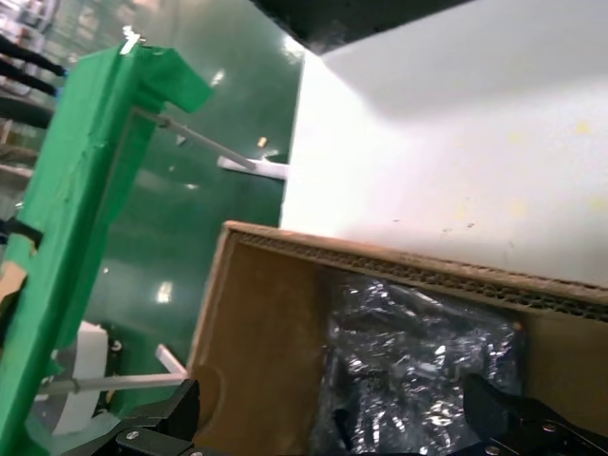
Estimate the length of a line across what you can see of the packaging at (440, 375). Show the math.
Actual size ≈ 15.2 cm
Endpoints: (324, 363), (522, 384)
Size in pixels = √((522 - 324)² + (384 - 363)²) = 199 px
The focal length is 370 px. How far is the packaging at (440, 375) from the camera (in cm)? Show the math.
Depth = focal length × actual size / size in pixels = 370 × 15.2 / 199 = 28.3 cm
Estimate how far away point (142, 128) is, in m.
1.373
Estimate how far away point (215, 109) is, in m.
2.023
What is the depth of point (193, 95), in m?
1.069
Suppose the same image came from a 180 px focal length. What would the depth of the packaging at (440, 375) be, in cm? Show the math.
Depth = focal length × actual size / size in pixels = 180 × 15.2 / 199 = 13.7 cm
